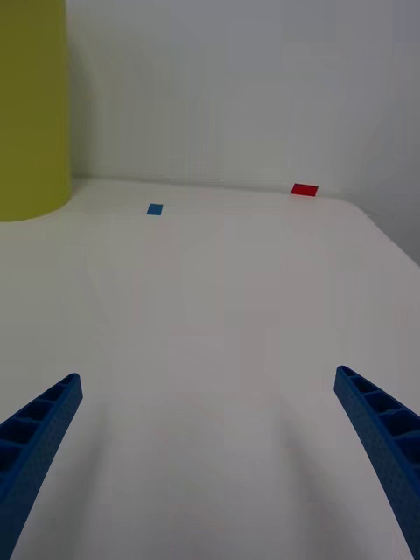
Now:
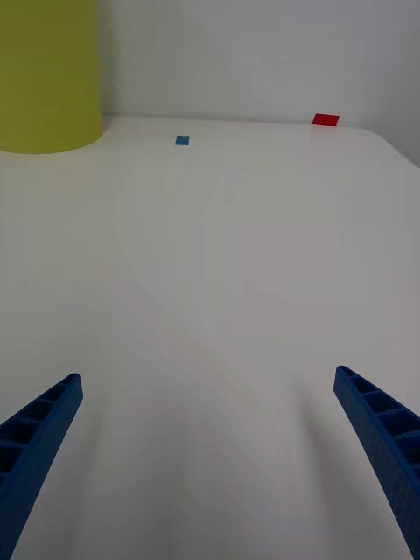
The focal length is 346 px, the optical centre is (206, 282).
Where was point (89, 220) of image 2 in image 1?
[38, 308]
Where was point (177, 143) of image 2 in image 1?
[149, 211]
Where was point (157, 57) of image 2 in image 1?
[134, 123]
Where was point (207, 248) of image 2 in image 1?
[170, 350]
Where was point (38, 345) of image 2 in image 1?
out of view
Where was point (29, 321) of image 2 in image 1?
out of view
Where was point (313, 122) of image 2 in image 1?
[292, 191]
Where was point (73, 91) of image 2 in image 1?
[38, 158]
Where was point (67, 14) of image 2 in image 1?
[35, 85]
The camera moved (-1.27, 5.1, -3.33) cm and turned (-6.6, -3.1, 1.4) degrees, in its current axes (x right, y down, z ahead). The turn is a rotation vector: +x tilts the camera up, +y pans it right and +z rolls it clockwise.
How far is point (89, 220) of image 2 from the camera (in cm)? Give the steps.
In image 1: (38, 308)
Lens distortion: small
Corrected for the turn = (38, 308) rotated by (6.6, 3.1, -1.4) degrees = (61, 272)
Shift in y = 272 − 220 = 52 px
Pixels from centre = 272 − 282 = -10 px
Depth = (focal length × move down − pixels from centre × move ahead) ÷ shift = (346 × 5.1 − (-10) × (-3.33)) ÷ 52 = (1764.6 − 33.3) ÷ 52 = 1731.3 ÷ 52 = 33.3 cm
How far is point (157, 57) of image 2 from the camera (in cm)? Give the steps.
In image 1: (134, 123)
Lens distortion: too large to triangulate
Estimated depth ≈ 52.1 cm
